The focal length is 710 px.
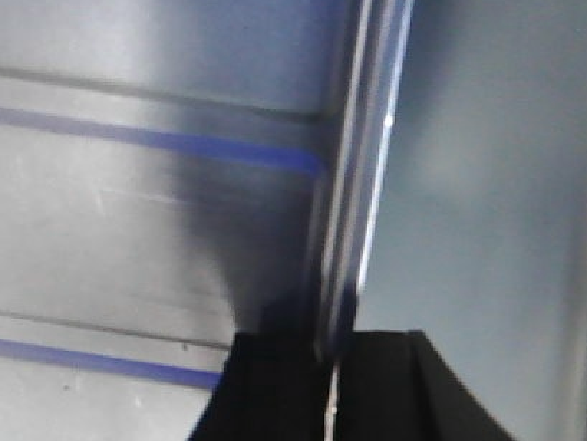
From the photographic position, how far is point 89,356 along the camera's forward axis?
13.8 centimetres

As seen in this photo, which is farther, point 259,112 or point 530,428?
point 530,428

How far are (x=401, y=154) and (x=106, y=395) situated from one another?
0.240ft

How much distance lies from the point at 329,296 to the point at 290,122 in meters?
0.031

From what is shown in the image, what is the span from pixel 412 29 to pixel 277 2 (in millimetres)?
26

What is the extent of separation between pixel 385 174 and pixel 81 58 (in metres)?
0.058

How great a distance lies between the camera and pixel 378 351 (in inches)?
4.14

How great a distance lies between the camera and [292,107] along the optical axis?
121 mm

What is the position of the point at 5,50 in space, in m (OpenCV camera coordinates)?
(-0.050, -0.030, 0.125)

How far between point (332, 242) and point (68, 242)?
49mm

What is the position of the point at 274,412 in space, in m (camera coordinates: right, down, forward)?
(-0.002, 0.025, 0.093)

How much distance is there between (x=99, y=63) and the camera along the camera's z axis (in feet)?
0.408

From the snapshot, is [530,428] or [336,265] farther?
[530,428]

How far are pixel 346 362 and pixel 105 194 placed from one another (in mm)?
56

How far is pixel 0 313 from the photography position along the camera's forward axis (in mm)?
138

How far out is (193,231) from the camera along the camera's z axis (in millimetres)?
130

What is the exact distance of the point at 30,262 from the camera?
134 millimetres

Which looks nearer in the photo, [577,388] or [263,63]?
[263,63]

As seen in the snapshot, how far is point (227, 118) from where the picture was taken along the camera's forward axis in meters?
0.123

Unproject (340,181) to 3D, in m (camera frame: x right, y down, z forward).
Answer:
(0.008, -0.007, 0.121)

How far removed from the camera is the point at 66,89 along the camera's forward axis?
12.6 cm
